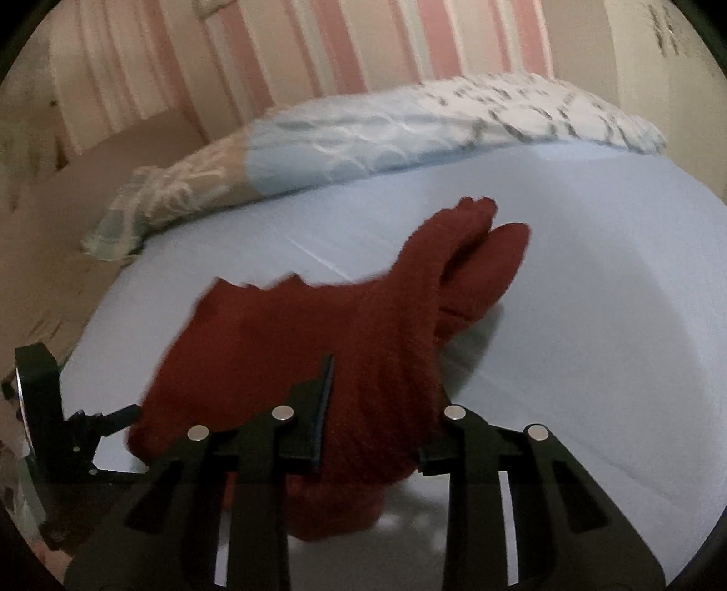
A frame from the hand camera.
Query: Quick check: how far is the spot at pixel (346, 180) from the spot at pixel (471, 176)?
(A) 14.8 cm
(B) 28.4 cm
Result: B
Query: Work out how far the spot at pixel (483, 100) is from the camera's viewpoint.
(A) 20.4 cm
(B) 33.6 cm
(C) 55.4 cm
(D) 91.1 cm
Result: C
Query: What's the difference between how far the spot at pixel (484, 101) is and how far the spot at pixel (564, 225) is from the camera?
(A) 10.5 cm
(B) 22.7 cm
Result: B
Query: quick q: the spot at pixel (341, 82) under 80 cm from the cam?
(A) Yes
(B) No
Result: B
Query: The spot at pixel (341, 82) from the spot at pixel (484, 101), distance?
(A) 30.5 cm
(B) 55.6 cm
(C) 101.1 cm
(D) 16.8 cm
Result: C
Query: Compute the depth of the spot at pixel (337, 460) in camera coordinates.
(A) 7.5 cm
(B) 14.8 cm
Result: A
